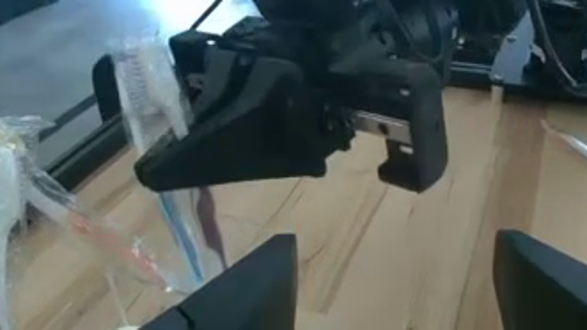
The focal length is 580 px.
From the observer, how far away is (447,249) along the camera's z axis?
39.3 centimetres

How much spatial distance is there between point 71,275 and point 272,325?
36.1 cm

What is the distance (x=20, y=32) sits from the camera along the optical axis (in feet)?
10.513

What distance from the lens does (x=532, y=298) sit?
8.6 cm

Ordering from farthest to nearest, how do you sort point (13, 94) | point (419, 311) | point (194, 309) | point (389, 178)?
point (13, 94)
point (419, 311)
point (389, 178)
point (194, 309)

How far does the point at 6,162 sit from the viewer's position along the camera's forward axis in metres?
0.233

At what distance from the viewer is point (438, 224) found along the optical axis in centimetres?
41.5

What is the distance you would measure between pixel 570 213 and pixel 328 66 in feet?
0.823

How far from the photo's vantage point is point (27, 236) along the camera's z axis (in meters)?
0.448

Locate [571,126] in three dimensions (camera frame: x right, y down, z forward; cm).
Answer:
(25.7, -3.5, 50.7)

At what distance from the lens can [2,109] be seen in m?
2.464

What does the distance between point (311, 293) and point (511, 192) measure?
182 mm

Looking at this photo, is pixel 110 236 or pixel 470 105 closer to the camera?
pixel 110 236

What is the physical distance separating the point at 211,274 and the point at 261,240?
0.105 m

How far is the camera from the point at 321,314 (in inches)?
14.06

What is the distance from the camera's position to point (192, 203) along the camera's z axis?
319 mm

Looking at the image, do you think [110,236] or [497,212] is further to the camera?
[497,212]

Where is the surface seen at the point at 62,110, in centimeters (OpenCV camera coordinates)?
(-92.4, -22.1, 241.2)

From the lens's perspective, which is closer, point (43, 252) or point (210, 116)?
point (210, 116)

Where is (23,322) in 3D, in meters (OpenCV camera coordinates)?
(-0.167, 0.098, 0.378)

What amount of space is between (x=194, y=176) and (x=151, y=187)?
0.019 meters

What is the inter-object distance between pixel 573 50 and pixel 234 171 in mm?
409

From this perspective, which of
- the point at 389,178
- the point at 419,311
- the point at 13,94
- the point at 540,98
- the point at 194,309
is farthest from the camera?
the point at 13,94
